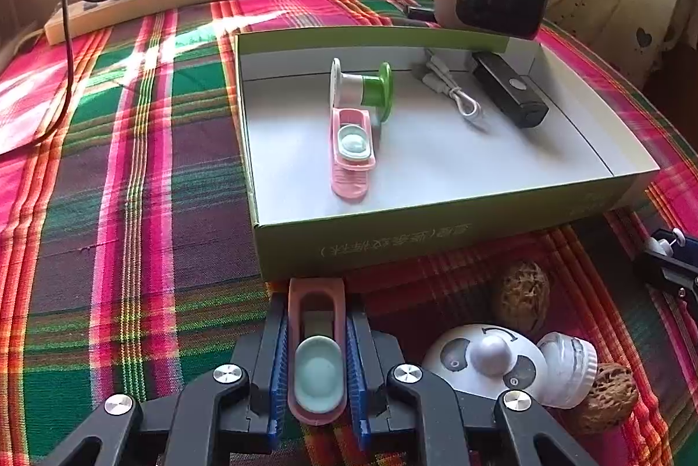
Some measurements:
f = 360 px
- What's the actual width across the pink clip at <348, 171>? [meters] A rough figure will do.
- 0.02 m
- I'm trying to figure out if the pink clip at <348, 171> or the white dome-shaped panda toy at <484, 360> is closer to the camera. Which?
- the white dome-shaped panda toy
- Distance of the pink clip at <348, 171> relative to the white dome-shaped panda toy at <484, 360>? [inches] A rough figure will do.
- 4 in
